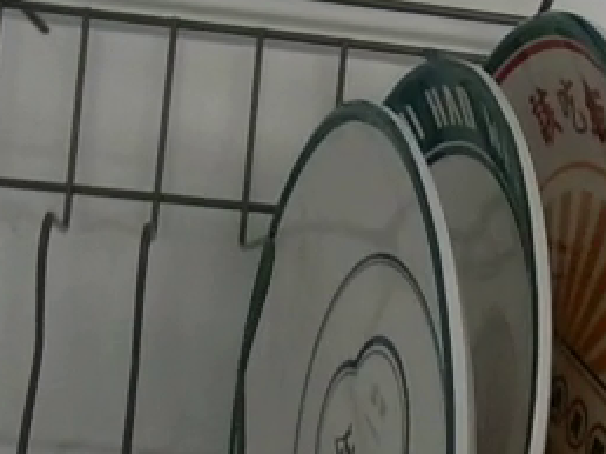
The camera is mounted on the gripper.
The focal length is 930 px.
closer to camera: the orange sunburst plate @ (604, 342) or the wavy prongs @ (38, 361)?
orange sunburst plate
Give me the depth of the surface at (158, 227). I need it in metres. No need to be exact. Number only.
0.36
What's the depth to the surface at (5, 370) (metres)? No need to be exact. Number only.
0.36
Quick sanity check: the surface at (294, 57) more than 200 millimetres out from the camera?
yes
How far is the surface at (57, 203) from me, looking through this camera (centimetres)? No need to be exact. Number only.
37
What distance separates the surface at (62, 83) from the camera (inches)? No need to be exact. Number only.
15
